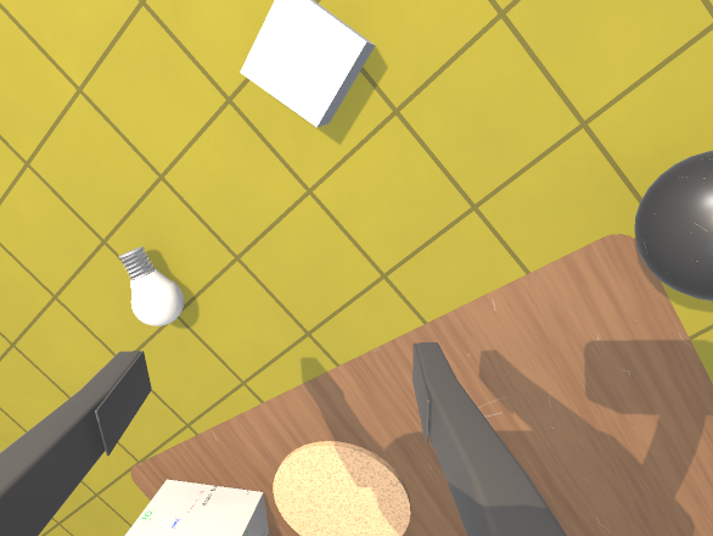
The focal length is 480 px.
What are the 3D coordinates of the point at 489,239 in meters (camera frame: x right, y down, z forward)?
(0.064, -0.014, 0.227)

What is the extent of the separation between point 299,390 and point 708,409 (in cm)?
21.3

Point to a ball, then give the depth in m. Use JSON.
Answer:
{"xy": [702, 225], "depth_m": 0.159}

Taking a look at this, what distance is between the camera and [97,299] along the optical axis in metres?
0.288

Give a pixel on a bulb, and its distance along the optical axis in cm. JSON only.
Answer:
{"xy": [151, 290], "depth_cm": 25.2}

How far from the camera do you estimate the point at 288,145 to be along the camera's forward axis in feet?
0.758

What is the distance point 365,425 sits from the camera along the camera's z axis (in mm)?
281

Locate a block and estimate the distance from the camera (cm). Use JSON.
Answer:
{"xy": [306, 56], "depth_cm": 19.6}

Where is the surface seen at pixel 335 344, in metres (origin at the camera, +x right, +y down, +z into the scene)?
(-0.012, 0.042, 0.265)

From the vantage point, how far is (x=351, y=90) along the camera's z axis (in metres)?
0.216

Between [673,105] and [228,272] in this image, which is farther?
[228,272]

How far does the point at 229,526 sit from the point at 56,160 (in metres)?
0.233

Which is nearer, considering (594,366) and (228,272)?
(594,366)

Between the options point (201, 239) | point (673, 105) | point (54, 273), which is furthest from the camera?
point (54, 273)

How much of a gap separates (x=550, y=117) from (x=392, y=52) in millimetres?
73

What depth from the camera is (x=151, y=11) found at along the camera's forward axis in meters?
0.222

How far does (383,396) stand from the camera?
0.271 meters

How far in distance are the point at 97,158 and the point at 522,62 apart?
0.215 meters

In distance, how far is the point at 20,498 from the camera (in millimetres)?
106

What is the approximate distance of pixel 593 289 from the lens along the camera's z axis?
0.225 meters

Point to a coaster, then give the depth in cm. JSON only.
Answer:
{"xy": [342, 497], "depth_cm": 29.9}
